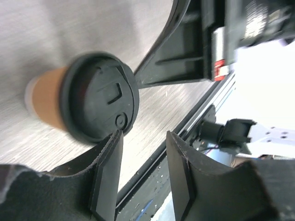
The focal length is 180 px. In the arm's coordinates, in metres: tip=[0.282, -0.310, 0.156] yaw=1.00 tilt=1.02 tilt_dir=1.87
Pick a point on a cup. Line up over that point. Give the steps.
Cup: at (94, 103)
Where the gripper would land: (121, 127)
Error right in the picture ≈ -0.031 m
Error up in the picture ≈ 0.025 m
Picture right, in the arm's axes = (cos(yaw), sin(yaw)) = (cos(1.00), sin(1.00)) = (0.540, 0.841)
Picture up, in the arm's axes = (-sin(yaw), cos(yaw)) = (-0.841, 0.540)
Move = error right × picture right + error up × picture up = -0.031 × (0.540, 0.841) + 0.025 × (-0.841, 0.540) = (-0.038, -0.013) m
Target = tip + move = (0.282, -0.310) + (-0.038, -0.013) = (0.244, -0.323) m
Distance to move = √((-0.038)² + (-0.013)²) = 0.040 m
Lined up to begin with (within 0.02 m)? 0.040 ≥ 0.02, so no
